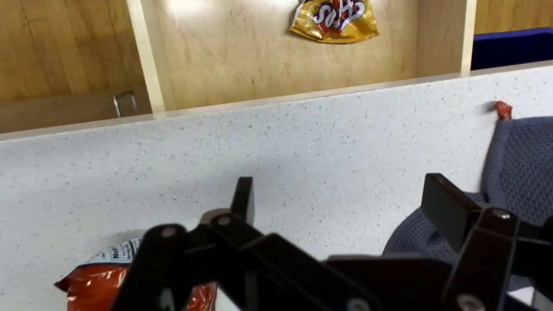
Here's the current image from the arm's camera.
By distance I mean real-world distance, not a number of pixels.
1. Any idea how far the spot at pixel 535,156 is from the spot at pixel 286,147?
266 mm
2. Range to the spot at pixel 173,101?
387 mm
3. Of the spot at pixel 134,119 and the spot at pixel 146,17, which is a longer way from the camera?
The spot at pixel 146,17
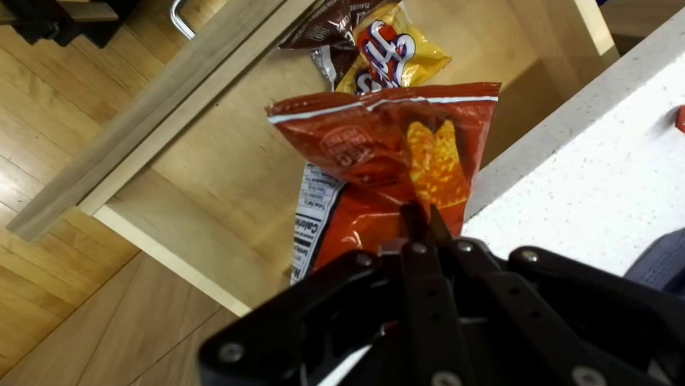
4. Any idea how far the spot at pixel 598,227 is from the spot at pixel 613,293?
207 mm
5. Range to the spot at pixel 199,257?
352 mm
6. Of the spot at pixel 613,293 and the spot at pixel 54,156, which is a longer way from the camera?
The spot at pixel 54,156
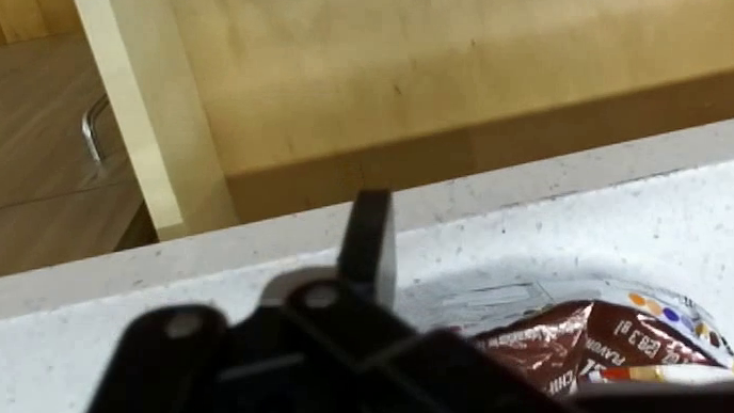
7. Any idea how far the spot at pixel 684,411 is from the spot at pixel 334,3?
348 mm
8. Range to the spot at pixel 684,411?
93 mm
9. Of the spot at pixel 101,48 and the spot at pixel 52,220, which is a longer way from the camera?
The spot at pixel 52,220
